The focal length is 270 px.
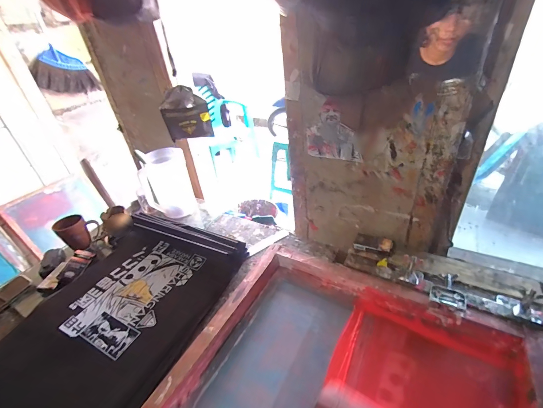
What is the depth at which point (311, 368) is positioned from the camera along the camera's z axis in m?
0.502

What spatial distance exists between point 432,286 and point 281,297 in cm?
31.9

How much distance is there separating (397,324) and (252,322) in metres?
0.306

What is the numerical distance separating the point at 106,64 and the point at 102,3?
34.4 centimetres

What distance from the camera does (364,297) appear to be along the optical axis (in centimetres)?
60.8

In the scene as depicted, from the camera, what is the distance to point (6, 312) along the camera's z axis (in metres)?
0.693

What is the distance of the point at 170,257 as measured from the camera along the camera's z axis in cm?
75.5

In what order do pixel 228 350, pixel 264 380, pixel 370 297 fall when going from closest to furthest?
pixel 264 380 → pixel 228 350 → pixel 370 297

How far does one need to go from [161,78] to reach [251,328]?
0.798 m

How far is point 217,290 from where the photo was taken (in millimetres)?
668

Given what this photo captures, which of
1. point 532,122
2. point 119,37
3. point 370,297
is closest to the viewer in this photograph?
point 370,297

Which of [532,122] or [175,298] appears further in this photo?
[532,122]

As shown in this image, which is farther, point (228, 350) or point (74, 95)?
point (74, 95)

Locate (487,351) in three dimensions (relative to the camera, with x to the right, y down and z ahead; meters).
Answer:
(0.396, 0.269, 0.494)

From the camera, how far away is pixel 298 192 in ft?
2.693

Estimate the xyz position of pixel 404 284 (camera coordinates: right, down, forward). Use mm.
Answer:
(293, 177, 592)

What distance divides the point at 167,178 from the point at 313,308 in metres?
0.623

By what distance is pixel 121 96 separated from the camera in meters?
1.041

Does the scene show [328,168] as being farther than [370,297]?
Yes

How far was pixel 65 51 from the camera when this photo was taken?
1784 millimetres

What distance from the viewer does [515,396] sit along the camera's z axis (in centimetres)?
43.7

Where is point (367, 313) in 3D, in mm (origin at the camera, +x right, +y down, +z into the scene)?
(208, 237, 582)

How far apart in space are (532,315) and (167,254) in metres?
0.822
